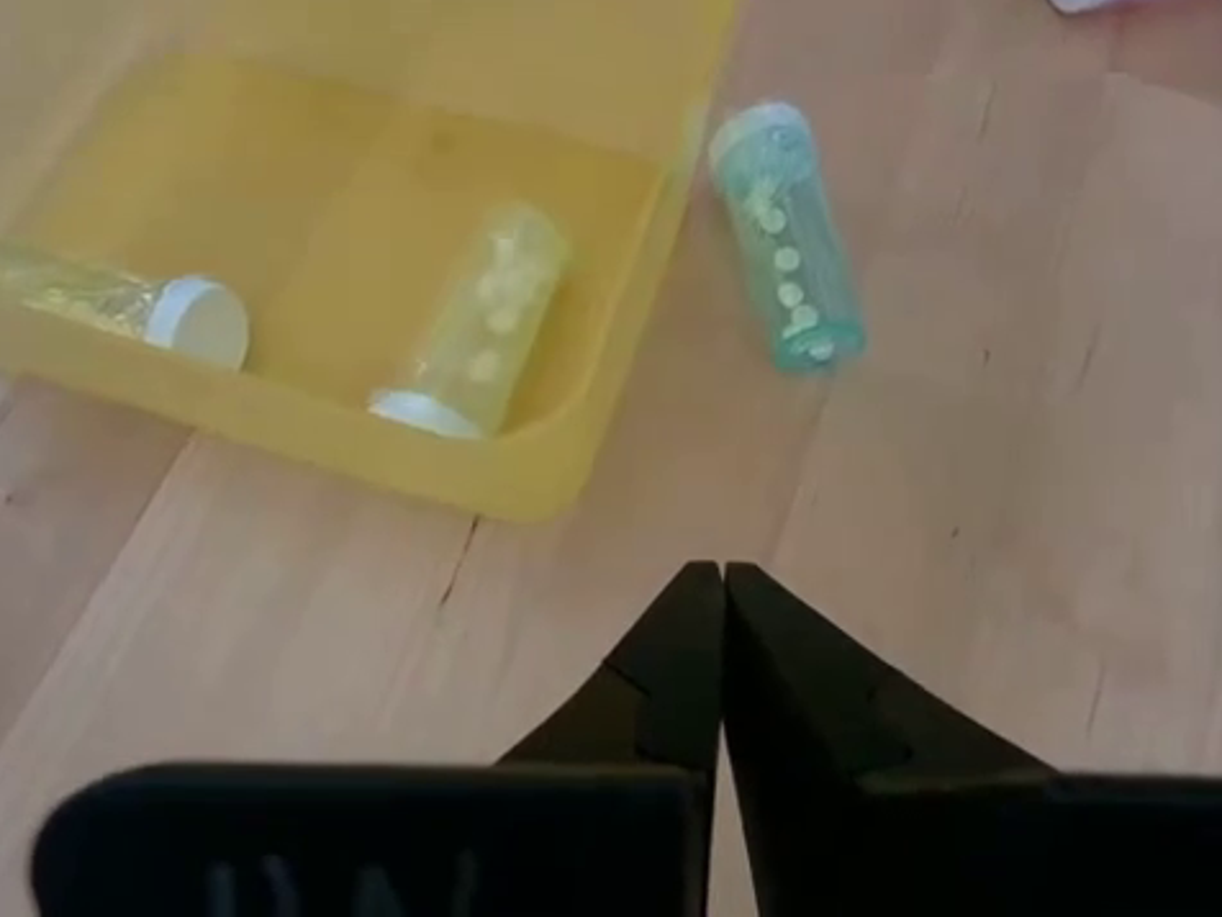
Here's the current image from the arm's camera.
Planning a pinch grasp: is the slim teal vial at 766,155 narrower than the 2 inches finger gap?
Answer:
yes
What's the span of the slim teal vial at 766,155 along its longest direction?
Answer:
2.7 inches
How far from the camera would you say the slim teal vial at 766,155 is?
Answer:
8.4 inches
